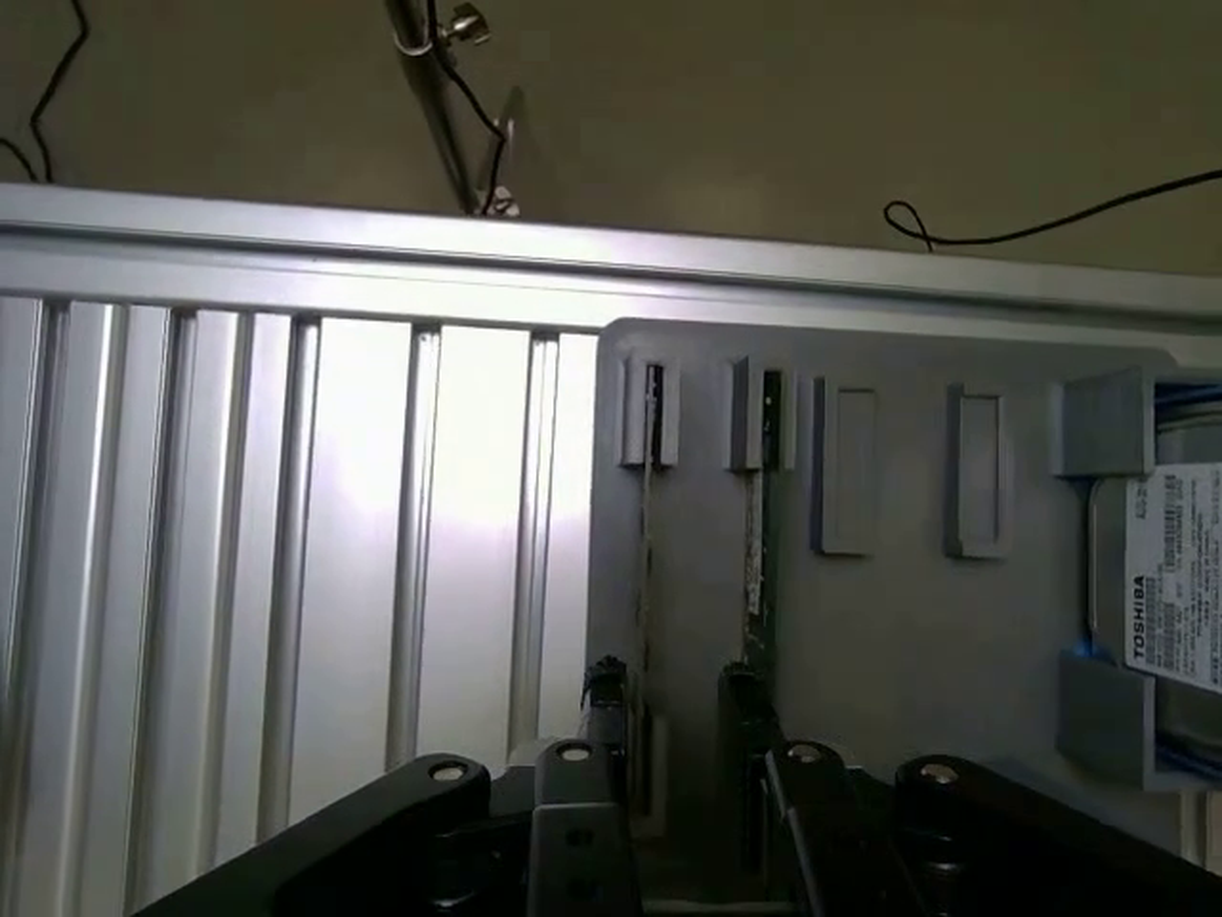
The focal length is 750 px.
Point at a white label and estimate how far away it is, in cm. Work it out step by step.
Position in the image: (1173, 612)
Opposite edges: (1173, 467), (1173, 679)
Size in pixels = 679 − 467 = 212 px
Actual size ≈ 6.1 cm
Distance from the camera = focal length × actual size / size in pixels = 750 × 6.1 / 212 = 21.6 cm
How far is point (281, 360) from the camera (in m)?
0.248
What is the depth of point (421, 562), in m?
0.251
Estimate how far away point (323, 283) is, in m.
0.250
